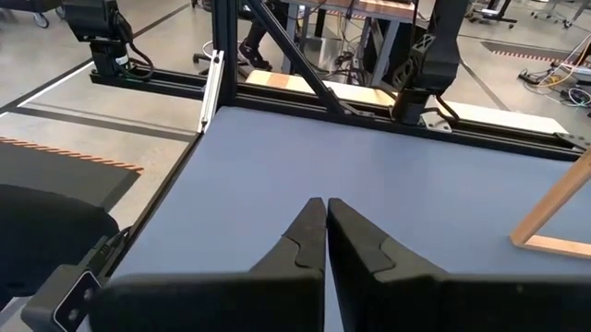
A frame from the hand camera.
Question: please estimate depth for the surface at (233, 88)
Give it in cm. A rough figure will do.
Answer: 57cm

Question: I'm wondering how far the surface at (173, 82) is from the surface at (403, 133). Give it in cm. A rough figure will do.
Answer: 47cm

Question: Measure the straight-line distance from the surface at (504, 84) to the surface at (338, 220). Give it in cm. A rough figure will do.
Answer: 368cm

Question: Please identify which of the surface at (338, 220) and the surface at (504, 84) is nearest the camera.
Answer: the surface at (338, 220)

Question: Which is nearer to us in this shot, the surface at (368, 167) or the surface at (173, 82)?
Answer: the surface at (368, 167)

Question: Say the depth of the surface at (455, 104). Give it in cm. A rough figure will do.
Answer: 69cm

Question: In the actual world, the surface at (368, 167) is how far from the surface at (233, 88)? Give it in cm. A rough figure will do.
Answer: 29cm

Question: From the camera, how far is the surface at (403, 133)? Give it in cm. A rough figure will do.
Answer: 58cm

